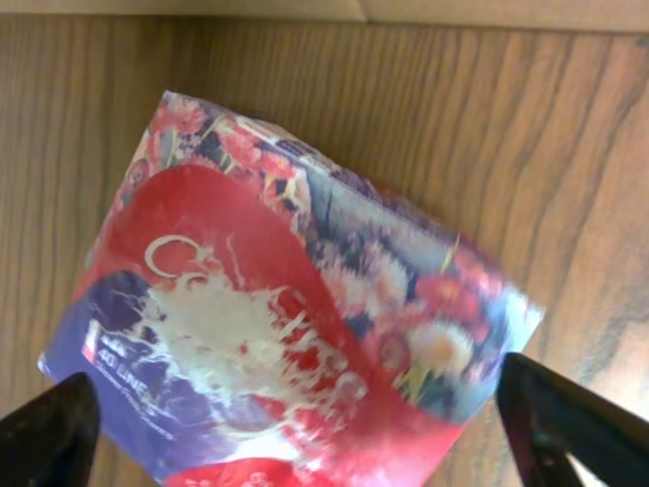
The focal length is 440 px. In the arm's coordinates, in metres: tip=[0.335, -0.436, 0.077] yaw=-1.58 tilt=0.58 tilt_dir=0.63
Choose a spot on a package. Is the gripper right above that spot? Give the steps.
Package: pixel (291, 329)
Going straight down, the gripper lands at: (321, 371)
Error right in the picture ≈ -0.008 m
Error up in the picture ≈ 0.011 m
Picture right, in the arm's axes = (cos(yaw), sin(yaw)) = (cos(-1.58), sin(-1.58)) = (-0.009, -1.000)
Picture up, in the arm's axes = (-sin(yaw), cos(yaw)) = (1.000, -0.009)
Move = error right × picture right + error up × picture up = -0.008 × (-0.009, -1.000) + 0.011 × (1.000, -0.009) = (0.011, 0.008) m
New position = tip + move = (0.335, -0.436) + (0.011, 0.008) = (0.346, -0.428) m
Length of the move = √(0.011² + 0.008²) = 0.014 m
Lined up (within 0.02 m)? 0.014 < 0.02, so yes
